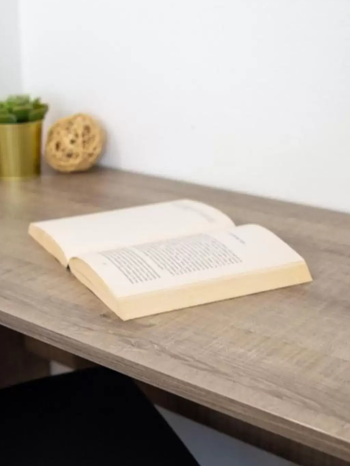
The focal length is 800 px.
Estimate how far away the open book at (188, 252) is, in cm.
93.1
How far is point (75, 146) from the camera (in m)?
1.37
